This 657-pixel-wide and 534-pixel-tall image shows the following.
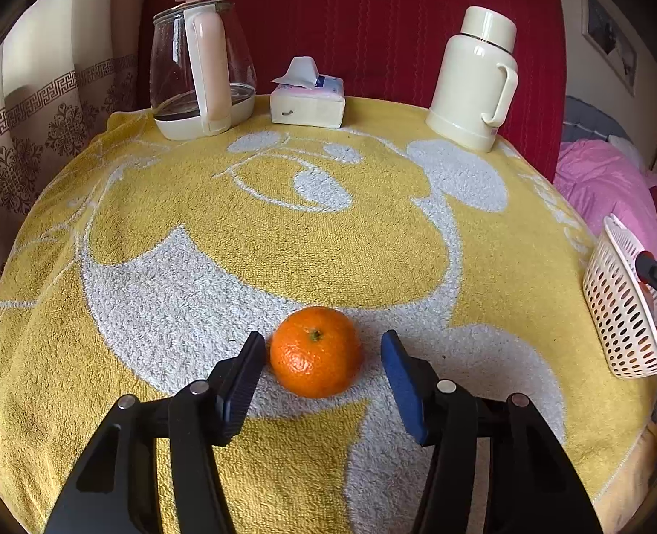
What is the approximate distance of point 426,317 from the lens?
0.467 ft

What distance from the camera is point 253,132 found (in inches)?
10.80

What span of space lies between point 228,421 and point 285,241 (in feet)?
0.40

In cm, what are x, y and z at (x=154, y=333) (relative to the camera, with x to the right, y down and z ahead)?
(-9.5, 3.6, 11.7)

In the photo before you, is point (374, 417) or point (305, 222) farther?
point (305, 222)

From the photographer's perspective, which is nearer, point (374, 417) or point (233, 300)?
point (374, 417)

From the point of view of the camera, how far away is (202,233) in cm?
16.7

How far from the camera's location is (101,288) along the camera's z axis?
0.416ft

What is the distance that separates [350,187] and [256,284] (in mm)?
119

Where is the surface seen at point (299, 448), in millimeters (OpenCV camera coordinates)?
(-12, 79, 93)

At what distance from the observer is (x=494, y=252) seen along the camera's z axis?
0.18 metres

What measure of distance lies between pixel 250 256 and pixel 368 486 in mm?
142

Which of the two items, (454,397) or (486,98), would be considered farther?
(486,98)

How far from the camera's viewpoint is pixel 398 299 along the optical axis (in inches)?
5.86

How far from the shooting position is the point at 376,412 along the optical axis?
107 millimetres

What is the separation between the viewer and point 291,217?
0.606ft

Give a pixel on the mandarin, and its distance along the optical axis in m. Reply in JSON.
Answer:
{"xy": [316, 352], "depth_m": 0.093}

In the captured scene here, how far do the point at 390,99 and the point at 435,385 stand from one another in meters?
0.88
